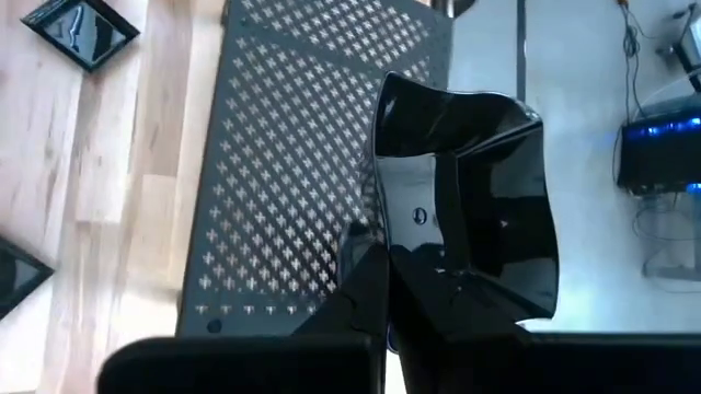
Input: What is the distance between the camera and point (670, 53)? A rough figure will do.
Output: 9 ft
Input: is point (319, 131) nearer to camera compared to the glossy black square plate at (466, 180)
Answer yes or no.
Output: no
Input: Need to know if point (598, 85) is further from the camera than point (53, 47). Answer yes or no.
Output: yes
